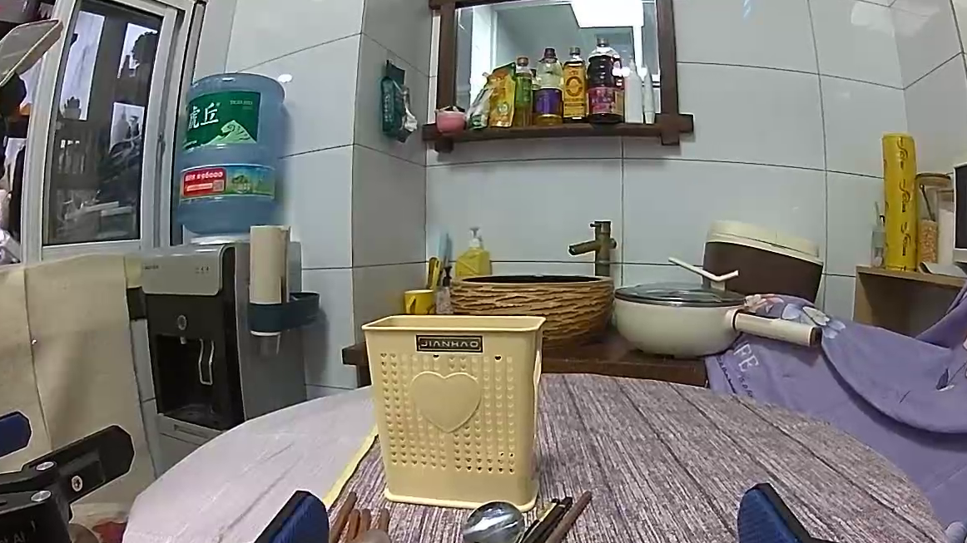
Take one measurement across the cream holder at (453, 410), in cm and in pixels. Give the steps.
Real size ≈ 13.1 cm
Edge pixels: (375, 411), (535, 412)
Apparent size = sqrt((535 - 375)^2 + (412 - 411)^2) = 160 px
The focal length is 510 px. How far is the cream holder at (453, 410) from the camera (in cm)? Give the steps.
Distance from the camera = focal length * real size / apparent size = 510 * 13.1 / 160 = 41.8 cm
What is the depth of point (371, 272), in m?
1.218
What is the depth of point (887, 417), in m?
0.670
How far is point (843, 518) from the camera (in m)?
0.353
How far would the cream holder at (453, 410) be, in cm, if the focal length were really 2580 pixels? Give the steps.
Distance from the camera = focal length * real size / apparent size = 2580 * 13.1 / 160 = 211.2 cm
